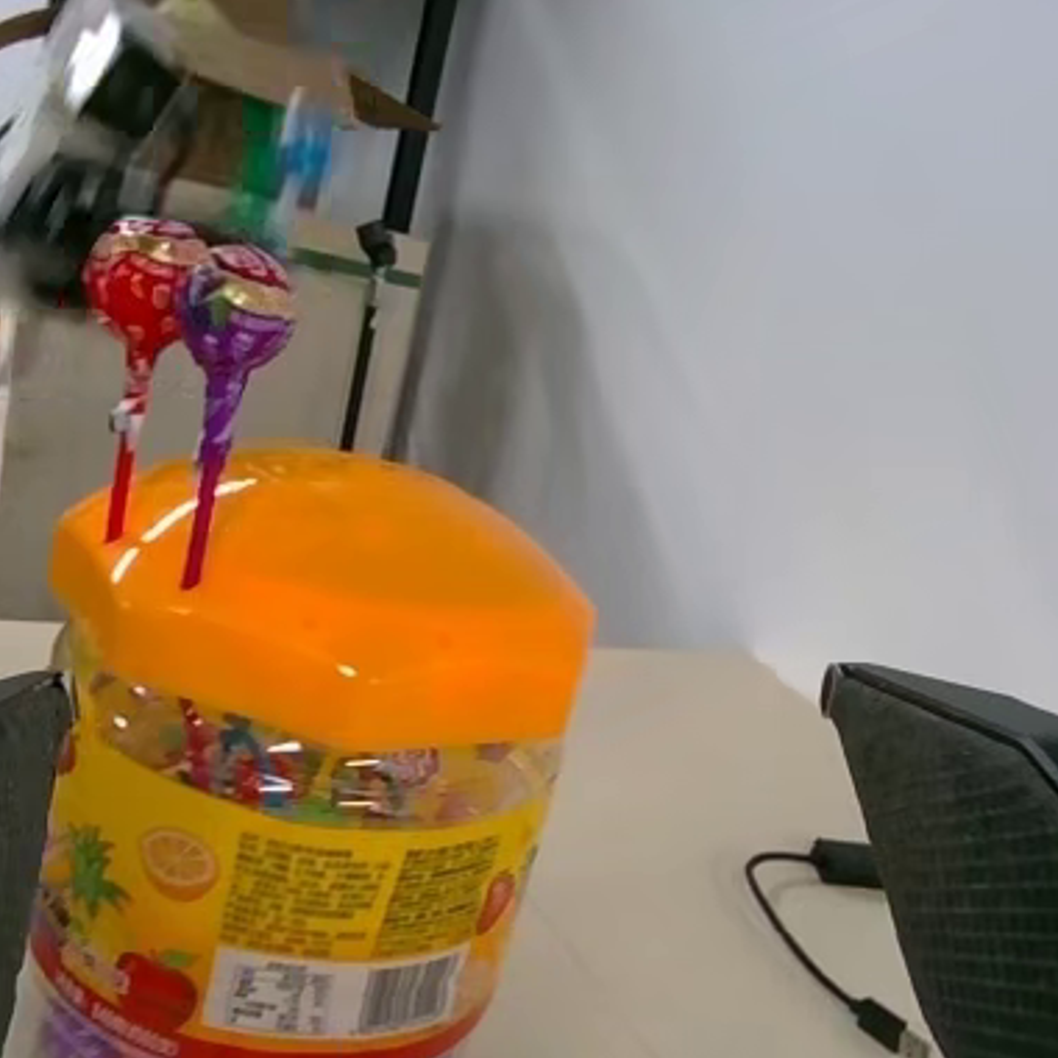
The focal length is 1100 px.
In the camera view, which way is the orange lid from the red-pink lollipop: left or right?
Right
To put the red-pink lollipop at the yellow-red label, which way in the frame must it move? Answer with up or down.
Down
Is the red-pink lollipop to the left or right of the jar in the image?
Left
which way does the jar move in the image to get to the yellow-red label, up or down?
Down
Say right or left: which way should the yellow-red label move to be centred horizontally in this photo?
Right
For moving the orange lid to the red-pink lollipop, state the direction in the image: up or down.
Up
